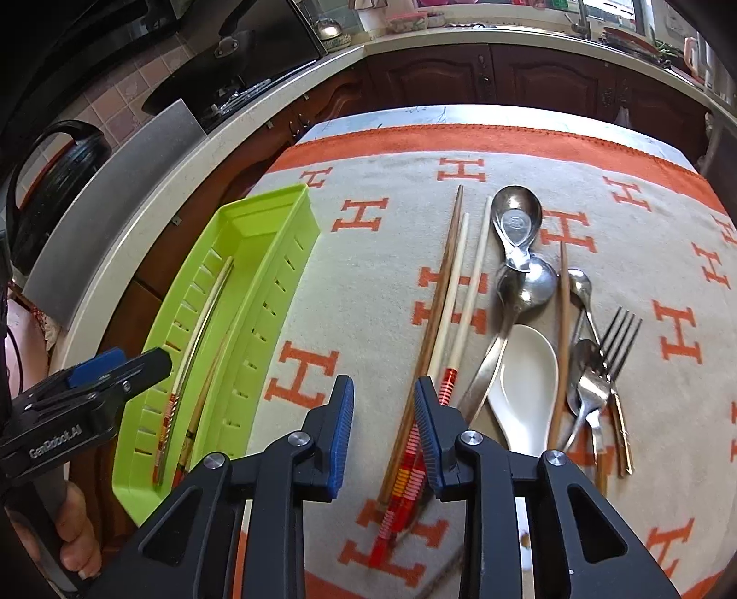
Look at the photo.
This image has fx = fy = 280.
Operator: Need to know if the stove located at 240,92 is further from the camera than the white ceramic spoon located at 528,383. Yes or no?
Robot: yes
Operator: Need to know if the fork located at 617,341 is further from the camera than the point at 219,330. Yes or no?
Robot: no
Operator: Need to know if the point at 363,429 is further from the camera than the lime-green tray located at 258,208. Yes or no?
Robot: no
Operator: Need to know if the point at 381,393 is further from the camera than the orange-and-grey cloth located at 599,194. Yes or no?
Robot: no
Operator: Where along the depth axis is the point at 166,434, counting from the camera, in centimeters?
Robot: 17.9cm
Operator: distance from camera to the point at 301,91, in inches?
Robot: 15.9in
